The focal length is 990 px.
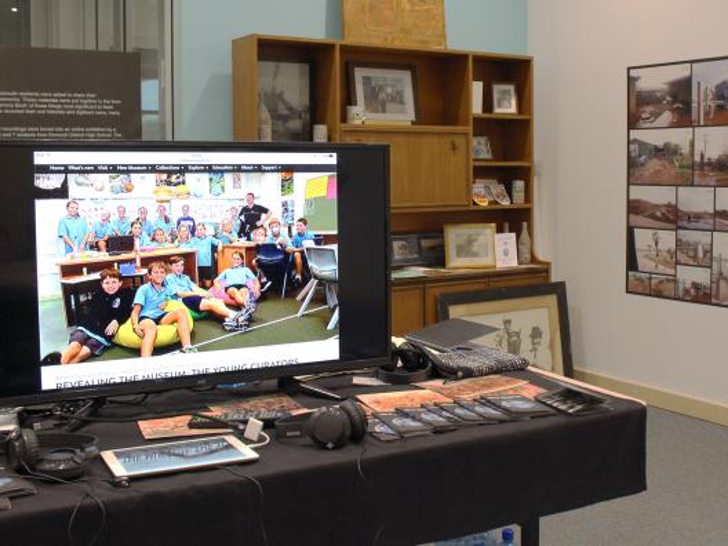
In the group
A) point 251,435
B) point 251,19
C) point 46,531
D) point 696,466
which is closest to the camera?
point 46,531

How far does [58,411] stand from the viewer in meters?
2.14

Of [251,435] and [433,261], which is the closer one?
[251,435]

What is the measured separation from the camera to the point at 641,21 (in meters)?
5.36

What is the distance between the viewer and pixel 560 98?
19.3 feet

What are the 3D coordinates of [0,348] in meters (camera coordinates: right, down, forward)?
(-0.72, 0.15, 1.99)

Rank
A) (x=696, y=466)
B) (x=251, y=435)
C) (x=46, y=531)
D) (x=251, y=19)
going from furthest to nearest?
(x=251, y=19) → (x=696, y=466) → (x=251, y=435) → (x=46, y=531)

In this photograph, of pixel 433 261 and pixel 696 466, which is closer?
pixel 696 466

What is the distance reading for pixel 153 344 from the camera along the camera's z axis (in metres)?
2.12

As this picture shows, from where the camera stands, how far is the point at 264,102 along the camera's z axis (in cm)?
505

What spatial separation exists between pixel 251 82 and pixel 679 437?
270 cm

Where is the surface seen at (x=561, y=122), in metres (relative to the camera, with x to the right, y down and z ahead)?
(1.18, -0.90, 5.89)

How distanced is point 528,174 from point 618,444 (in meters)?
3.80

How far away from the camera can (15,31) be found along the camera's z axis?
184 inches

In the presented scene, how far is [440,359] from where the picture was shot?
2.49 m

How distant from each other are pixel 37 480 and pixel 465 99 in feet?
13.7

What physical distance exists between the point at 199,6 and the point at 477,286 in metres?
2.08

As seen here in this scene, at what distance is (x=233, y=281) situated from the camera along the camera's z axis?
7.15ft

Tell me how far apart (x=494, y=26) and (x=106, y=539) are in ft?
16.1

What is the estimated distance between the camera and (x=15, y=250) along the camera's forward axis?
1.97 m

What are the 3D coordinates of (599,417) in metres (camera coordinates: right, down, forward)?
(0.52, 0.32, 2.19)

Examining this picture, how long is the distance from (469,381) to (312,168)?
2.13 ft
